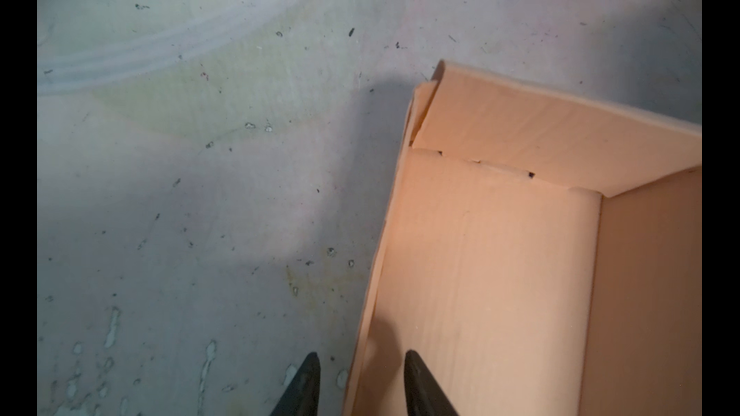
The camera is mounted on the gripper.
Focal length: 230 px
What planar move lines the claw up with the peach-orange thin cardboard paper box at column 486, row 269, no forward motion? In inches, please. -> right: 2.4 and up: 0.9
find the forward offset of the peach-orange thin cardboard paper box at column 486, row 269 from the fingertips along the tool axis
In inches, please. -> 1.1
